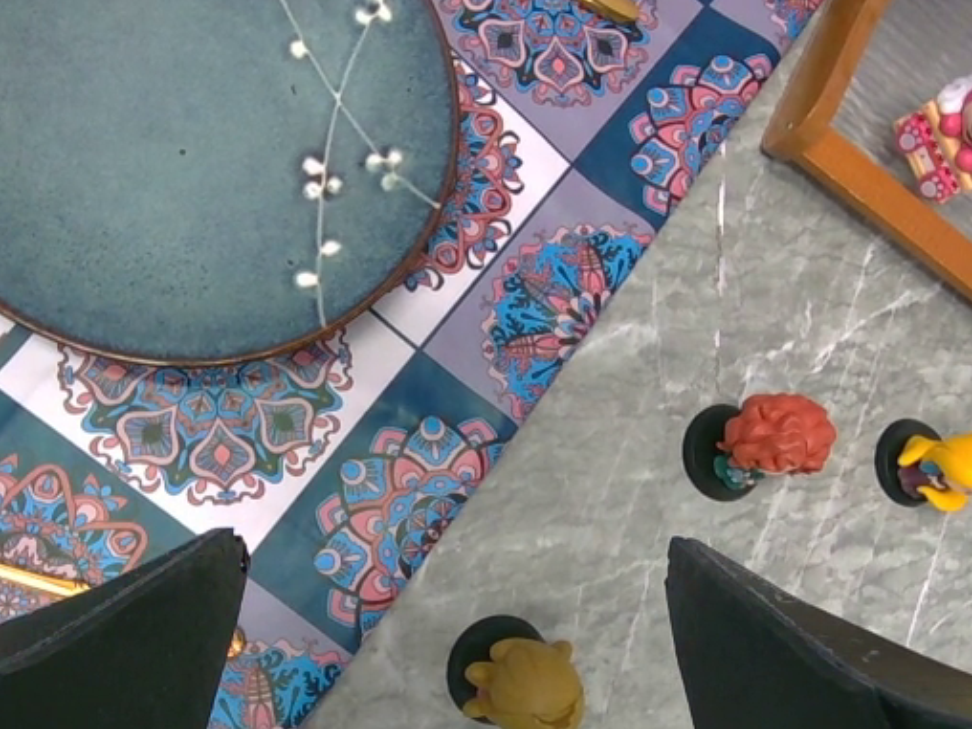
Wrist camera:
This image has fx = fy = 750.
1. To pick up the red-haired toy at (768, 437), how wide is it across? No need to be exact. Tell me briefly.
About 33mm, judging by the image.
2. Please, the length of the red-haired toy at (768, 437)? No need to be exact. Answer in a sentence.
I'd say 68mm.
3. Give your best guess for how wide the tan toy at (513, 682) is. No need to be exact. Tell me briefly.
Close to 38mm.
4. Camera-wise, the red-haired toy at (768, 437) or the yellow toy at (930, 467), which is closer? Answer in a sentence.
Pretty sure it's the red-haired toy.
5. Measure the straight-line distance from the tan toy at (513, 682) to the blue plate at (144, 175). No need to be exact. Tell me briefly.
238mm or so.
